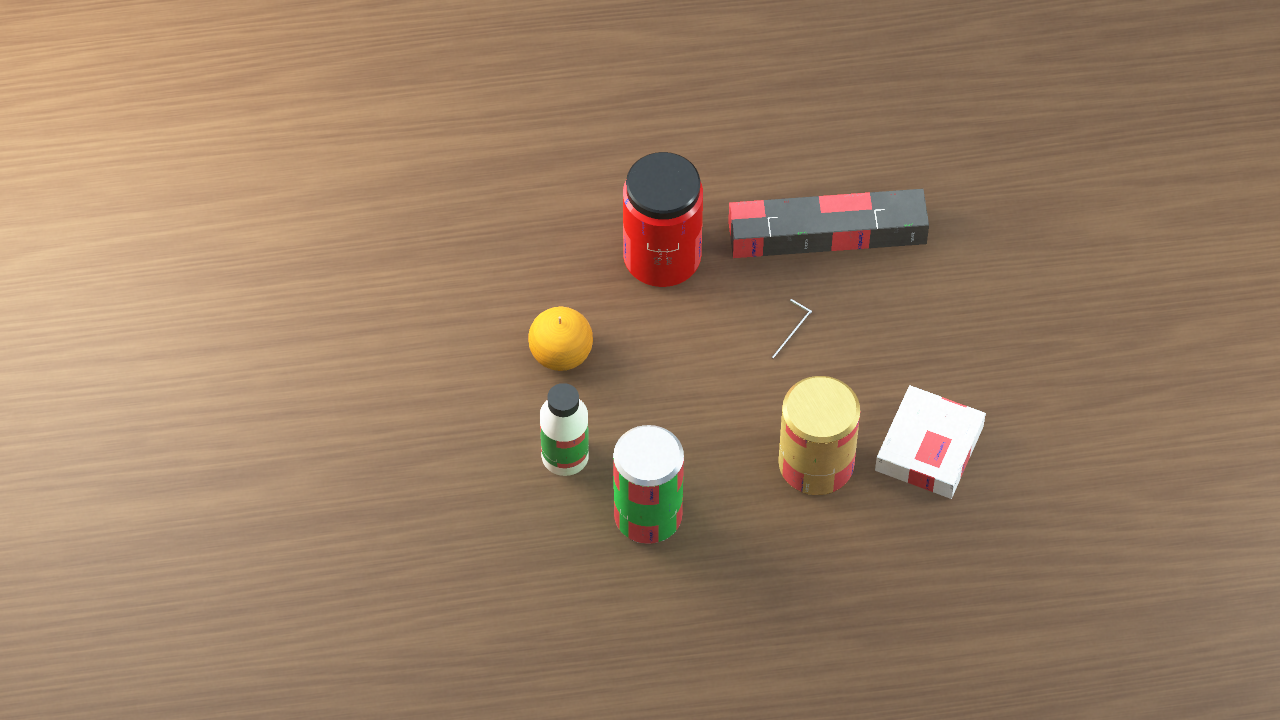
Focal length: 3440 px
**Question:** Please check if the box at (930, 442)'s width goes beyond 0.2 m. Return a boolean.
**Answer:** false

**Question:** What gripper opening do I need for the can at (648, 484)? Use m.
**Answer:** 0.06 m

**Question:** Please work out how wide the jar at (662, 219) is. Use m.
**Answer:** 0.08 m

